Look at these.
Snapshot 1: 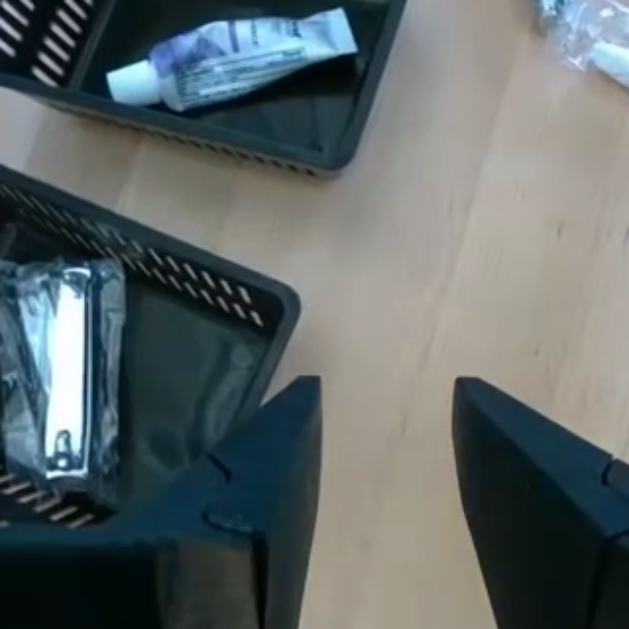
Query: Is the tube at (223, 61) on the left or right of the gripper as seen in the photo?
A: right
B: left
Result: B: left
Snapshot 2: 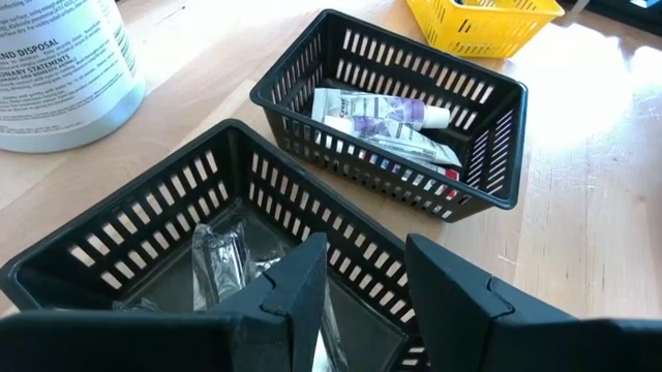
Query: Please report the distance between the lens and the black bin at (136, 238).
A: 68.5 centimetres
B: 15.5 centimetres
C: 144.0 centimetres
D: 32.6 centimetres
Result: B: 15.5 centimetres
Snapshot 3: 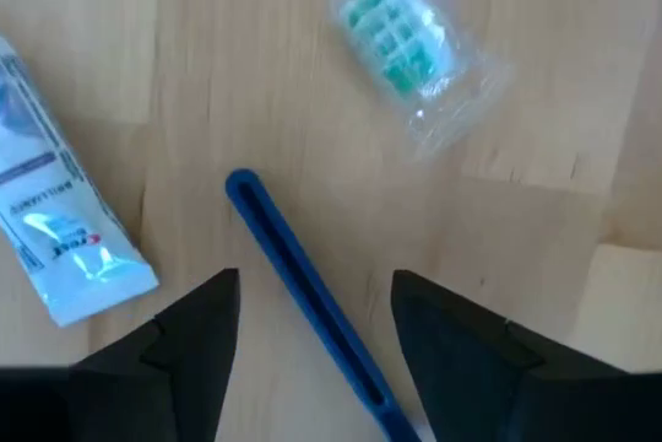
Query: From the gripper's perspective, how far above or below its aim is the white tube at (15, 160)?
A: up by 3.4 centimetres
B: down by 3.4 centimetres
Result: A: up by 3.4 centimetres
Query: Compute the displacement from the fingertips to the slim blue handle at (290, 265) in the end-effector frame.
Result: left by 0.8 centimetres, then up by 0.1 centimetres, then forward by 1.1 centimetres
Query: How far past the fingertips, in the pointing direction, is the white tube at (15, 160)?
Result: 0.7 centimetres
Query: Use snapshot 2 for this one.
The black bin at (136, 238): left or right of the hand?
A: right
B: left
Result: B: left
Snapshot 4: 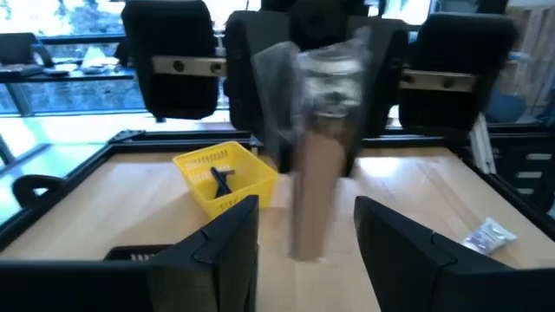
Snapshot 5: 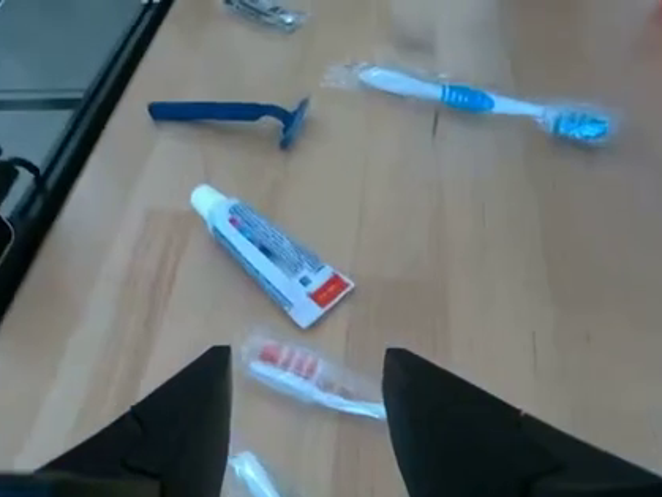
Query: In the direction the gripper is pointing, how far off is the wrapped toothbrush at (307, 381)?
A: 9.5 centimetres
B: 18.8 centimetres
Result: A: 9.5 centimetres
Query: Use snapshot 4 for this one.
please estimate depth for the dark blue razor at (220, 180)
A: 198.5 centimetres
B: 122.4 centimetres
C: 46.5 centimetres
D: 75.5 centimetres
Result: C: 46.5 centimetres
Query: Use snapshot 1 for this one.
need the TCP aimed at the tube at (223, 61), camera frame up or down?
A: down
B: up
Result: B: up
